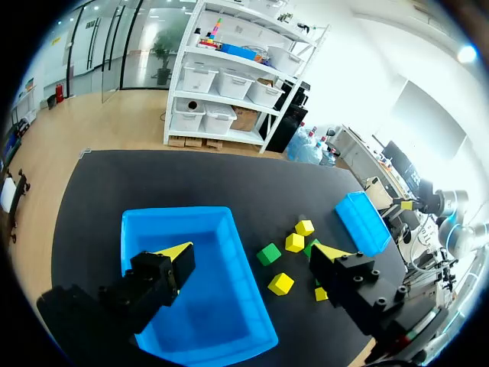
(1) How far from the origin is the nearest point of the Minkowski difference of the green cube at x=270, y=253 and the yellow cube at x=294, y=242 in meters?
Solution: around 0.037 meters
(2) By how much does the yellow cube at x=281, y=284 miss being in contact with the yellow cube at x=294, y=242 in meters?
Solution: around 0.067 meters
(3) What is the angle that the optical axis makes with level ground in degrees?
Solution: around 42°
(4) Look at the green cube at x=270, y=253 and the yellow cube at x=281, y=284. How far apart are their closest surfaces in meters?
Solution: around 0.025 meters
